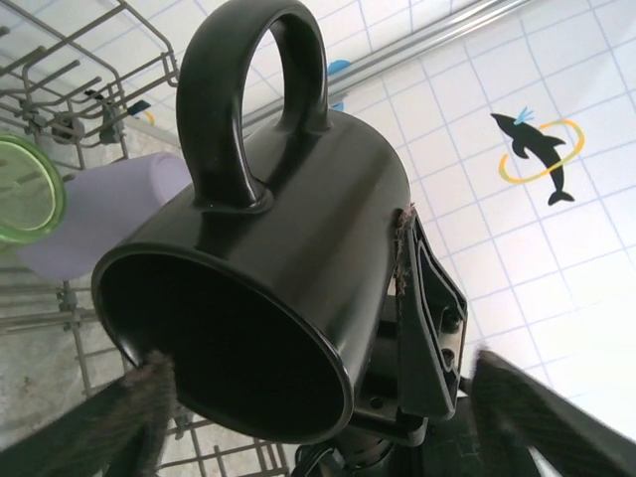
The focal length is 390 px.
How far ahead of the fingertips is the lavender cup at [109, 213], measured along the gripper's pointing direction (centimetres)? Number only.
Answer: 18.3
Tell me the sideways distance I'd have to cover to line up with the pale green cup at [25, 189]. Answer in centimetres. Number only. Positive means left.
Answer: 17.5
Vertically, in the gripper's view, how far is the black mug from the jaws' center line (centimetres)? Number only. Positive means down.
Answer: -3.0
